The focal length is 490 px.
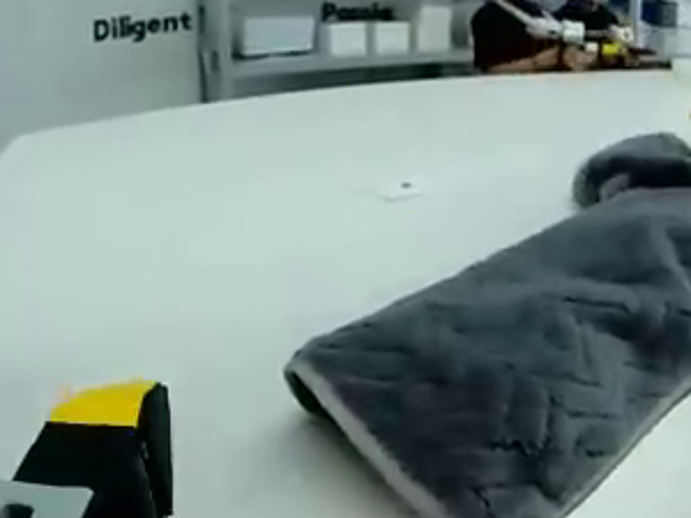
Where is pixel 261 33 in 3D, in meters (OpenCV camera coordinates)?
(-0.446, -1.064, 2.172)

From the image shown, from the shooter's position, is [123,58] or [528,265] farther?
[123,58]

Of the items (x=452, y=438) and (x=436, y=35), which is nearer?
(x=452, y=438)

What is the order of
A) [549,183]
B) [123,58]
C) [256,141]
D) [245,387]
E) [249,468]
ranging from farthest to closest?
[123,58]
[256,141]
[549,183]
[245,387]
[249,468]

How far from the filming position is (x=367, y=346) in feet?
0.591

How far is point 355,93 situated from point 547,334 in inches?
33.96

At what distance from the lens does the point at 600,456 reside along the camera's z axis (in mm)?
153

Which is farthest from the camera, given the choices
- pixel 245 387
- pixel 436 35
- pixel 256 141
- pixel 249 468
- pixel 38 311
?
pixel 436 35

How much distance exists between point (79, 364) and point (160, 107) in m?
2.437

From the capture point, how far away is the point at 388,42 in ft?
7.997

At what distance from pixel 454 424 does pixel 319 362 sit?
0.052 metres

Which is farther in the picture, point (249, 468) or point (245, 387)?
point (245, 387)

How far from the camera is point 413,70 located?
2.869 metres

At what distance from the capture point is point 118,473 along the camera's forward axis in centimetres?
8.2

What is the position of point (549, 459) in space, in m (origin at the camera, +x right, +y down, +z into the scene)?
(0.065, 0.071, 0.146)

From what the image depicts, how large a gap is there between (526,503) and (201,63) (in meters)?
2.620

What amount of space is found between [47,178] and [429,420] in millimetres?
571

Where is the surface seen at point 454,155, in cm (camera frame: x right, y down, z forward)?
(12.6, -11.9, 54.5)

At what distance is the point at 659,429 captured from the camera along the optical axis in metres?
0.173

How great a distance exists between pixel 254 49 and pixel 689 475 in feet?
7.851

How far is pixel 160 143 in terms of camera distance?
0.647 m

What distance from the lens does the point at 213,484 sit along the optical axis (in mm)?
176

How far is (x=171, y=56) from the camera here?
2.282 meters
